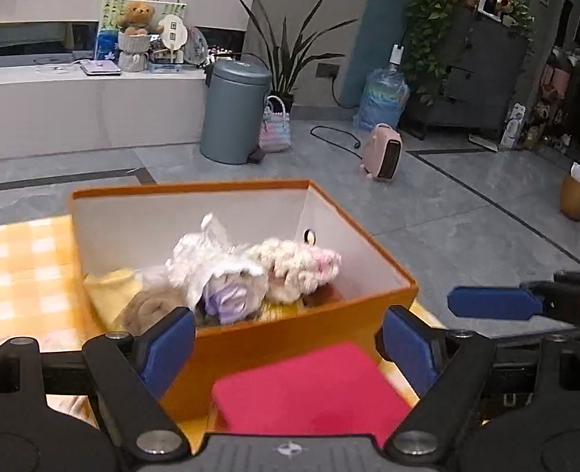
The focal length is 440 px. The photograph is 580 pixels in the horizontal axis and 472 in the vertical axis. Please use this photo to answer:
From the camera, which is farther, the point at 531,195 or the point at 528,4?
the point at 528,4

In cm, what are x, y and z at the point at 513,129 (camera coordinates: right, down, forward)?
(186.2, -86.4, 322.0)

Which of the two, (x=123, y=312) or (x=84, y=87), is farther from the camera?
(x=84, y=87)

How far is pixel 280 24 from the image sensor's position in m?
2.028

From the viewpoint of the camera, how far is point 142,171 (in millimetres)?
1561

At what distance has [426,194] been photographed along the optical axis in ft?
6.438

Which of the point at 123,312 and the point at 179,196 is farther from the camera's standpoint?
the point at 179,196

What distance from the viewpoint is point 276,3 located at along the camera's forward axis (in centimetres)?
194.5

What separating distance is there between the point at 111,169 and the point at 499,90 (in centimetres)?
283.3

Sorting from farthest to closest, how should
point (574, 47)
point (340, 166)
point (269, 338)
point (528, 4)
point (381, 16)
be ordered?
point (574, 47) > point (528, 4) > point (381, 16) > point (340, 166) > point (269, 338)

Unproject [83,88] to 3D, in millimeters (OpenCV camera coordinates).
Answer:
(-771, -539, 1433)

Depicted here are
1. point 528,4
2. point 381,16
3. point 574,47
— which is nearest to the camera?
point 381,16

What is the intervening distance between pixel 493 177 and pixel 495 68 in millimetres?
958

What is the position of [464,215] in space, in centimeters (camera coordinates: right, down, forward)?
(78.8, -8.6, 186.3)

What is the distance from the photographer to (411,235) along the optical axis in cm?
158.9

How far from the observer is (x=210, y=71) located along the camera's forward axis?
1.665 meters

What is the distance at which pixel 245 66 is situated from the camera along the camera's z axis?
1631 millimetres

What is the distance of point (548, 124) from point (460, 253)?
351.8 centimetres

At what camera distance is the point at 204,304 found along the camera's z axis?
13.83 inches

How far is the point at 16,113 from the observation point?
4.325ft

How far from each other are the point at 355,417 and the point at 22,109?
1579 millimetres

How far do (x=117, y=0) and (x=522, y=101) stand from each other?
3.755 m

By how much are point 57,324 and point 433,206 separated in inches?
67.89
